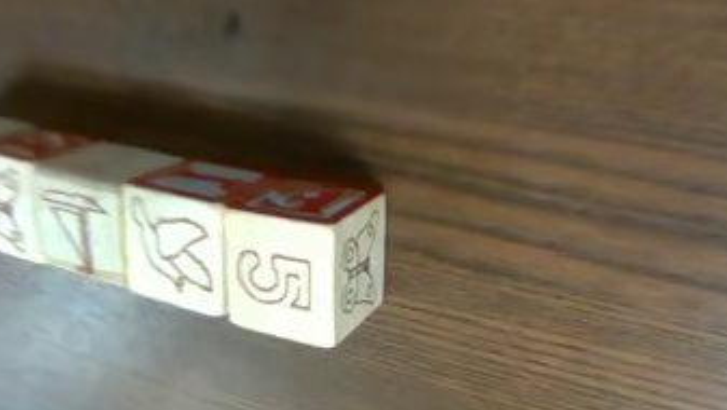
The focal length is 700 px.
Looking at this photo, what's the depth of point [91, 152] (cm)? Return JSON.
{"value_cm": 19.8}
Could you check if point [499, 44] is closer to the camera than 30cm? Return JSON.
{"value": true}
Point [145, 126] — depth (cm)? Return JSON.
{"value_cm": 20.4}
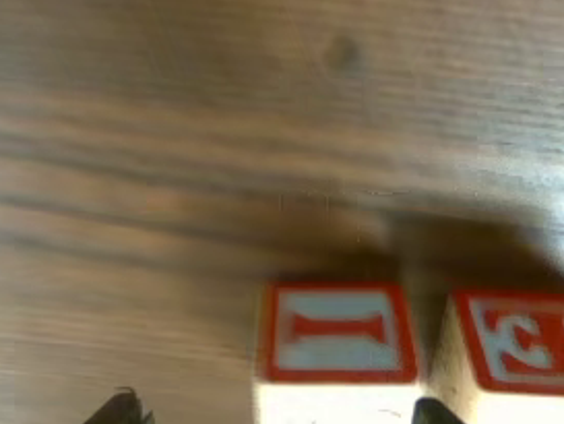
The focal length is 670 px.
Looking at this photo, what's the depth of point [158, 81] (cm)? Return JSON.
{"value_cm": 12.3}
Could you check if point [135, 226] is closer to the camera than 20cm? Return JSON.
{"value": true}
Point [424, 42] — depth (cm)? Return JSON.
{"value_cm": 11.8}
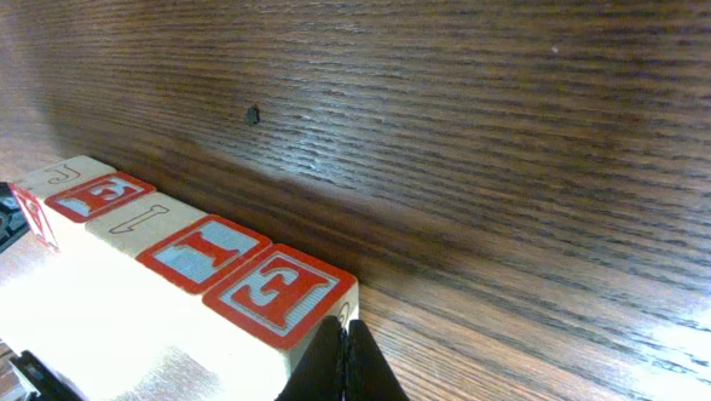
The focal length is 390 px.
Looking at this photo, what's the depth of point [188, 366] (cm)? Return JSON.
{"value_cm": 20.6}
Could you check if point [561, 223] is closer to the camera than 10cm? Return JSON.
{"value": true}
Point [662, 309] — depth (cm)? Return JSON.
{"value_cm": 7.1}
